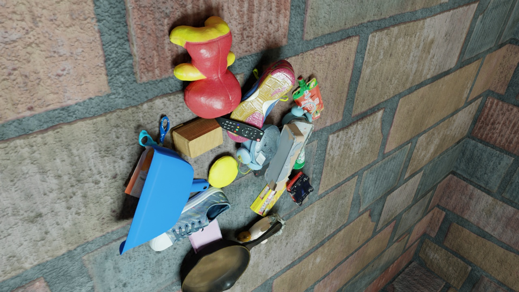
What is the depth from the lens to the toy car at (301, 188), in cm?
128.2
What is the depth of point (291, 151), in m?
1.030
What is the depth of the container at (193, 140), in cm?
85.8
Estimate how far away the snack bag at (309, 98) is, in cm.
109.5
